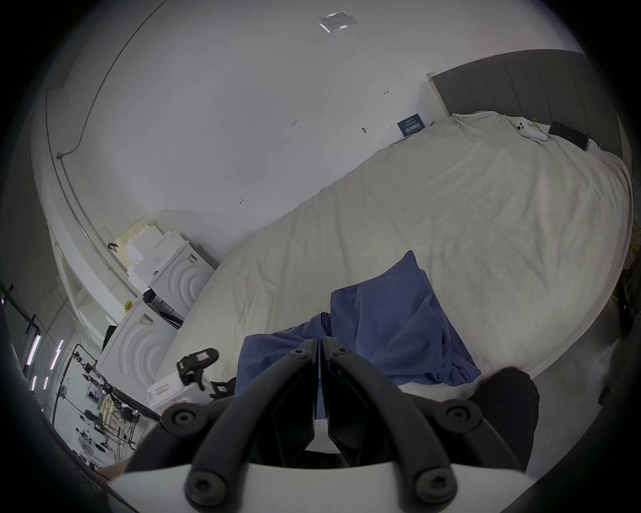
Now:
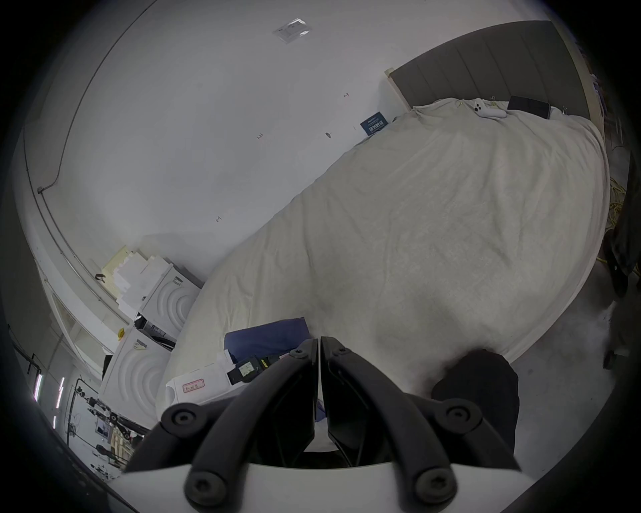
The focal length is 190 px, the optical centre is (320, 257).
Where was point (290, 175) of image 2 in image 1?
[321, 166]
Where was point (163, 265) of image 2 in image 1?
[179, 241]
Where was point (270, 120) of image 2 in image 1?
[306, 108]
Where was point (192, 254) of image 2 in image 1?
[211, 233]
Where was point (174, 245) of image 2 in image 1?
[193, 223]
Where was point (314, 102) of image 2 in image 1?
[353, 95]
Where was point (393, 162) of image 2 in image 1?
[435, 167]
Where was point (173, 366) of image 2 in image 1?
[178, 345]
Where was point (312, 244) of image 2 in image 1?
[347, 239]
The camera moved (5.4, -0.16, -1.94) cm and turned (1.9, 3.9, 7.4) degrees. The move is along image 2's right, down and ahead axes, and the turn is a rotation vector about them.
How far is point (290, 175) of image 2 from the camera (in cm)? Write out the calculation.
Match in image 1: (321, 166)
Lens distortion: too large to triangulate
Estimated depth: about 119.3 cm
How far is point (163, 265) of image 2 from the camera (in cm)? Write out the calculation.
Match in image 1: (179, 241)
Lens distortion: too large to triangulate
Estimated depth: about 127.6 cm
